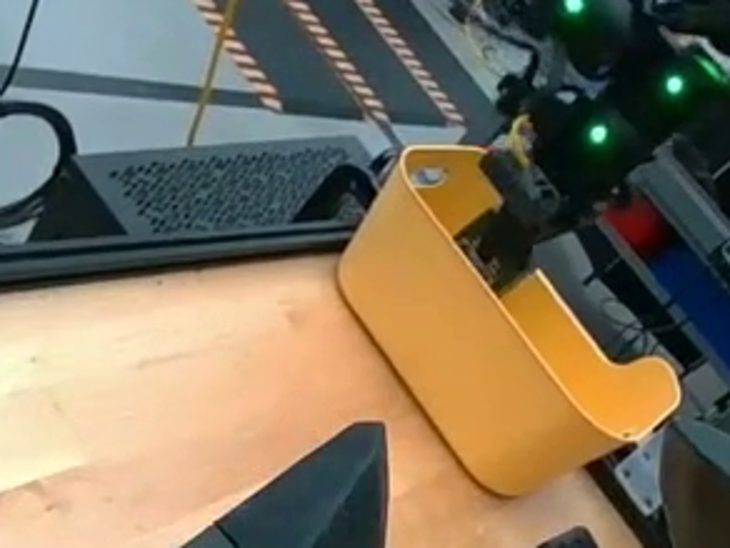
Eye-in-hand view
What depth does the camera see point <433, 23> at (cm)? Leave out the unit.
417.5
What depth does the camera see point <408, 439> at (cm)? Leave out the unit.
60.1
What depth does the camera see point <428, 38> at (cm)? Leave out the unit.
396.4
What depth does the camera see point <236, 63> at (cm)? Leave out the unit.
269.3
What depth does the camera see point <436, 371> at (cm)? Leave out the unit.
60.8
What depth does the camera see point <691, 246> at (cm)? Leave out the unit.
228.8
